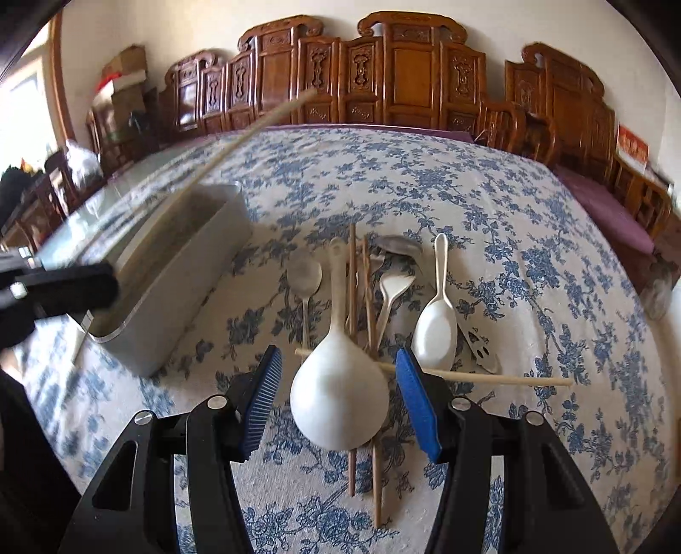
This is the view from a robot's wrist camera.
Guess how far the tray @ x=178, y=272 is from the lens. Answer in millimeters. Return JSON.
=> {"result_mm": 174}
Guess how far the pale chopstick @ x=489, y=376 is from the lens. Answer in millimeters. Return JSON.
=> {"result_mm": 146}
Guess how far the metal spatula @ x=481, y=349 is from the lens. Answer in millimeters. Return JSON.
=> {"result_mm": 163}
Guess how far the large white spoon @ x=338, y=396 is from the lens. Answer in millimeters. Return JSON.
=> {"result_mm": 120}
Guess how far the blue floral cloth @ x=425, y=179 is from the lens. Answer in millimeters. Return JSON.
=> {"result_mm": 354}
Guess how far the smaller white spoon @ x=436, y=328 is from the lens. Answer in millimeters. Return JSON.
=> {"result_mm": 163}
